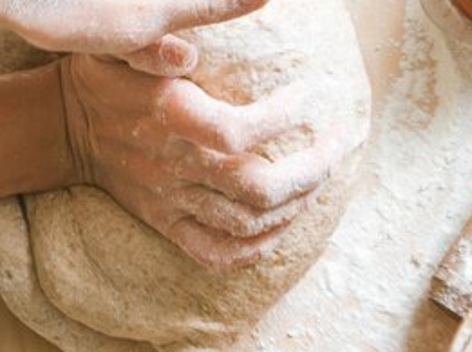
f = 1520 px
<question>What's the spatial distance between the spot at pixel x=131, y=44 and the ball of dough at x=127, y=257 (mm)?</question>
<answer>approx. 128 mm</answer>
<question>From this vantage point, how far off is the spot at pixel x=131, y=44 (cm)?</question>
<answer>approx. 76.0 cm</answer>
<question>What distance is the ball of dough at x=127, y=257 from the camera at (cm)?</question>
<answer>approx. 82.2 cm</answer>
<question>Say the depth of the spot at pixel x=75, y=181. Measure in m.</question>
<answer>approx. 0.863 m</answer>
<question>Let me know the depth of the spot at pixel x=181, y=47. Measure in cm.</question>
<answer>approx. 76.7 cm</answer>
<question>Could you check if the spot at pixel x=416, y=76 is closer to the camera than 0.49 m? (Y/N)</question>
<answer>N</answer>
